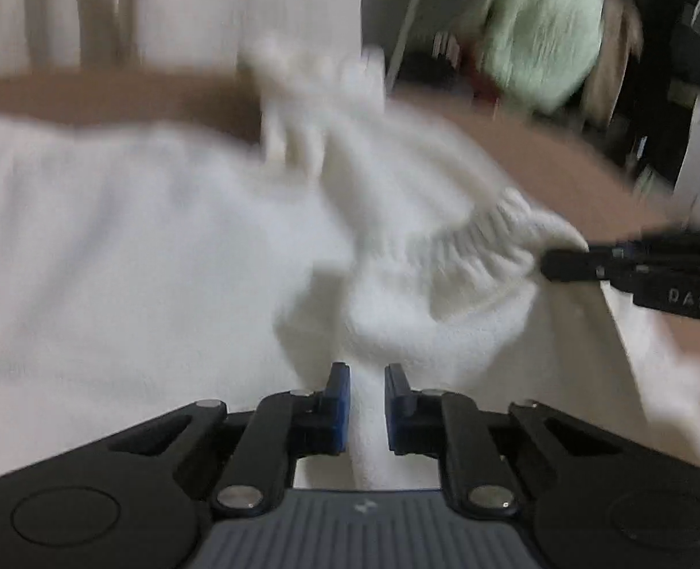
What depth does the camera see the brown table near 72,97 at? Reply in plain English.
Along the camera's viewing axis, the brown table near 72,97 is 17.4 inches out.
need distance point 484,446 to the brown table near 72,97
Reply in plain English.
From point 484,446 to the brown table near 72,97 it is 24.0 inches.
What's the depth of point 62,443 in this frame? Reply in plain English.
As far as I can tell, point 62,443 is 6.5 inches from the camera.
For point 85,456 and point 415,40, which is farther from the camera? Reply in plain English.
Given point 85,456 and point 415,40, the farther one from the lens is point 415,40.
what depth is point 484,446 at
Reply in plain English.
The distance between the lens and point 484,446 is 3.1 inches.
depth of point 19,462
Reply in plain English.
The distance from the camera to point 19,462 is 6.1 inches.
Please estimate how far point 39,425 lies from point 19,462. Reply in plain English.
Straight-line distance, point 39,425 to point 19,462: 1.0 inches.
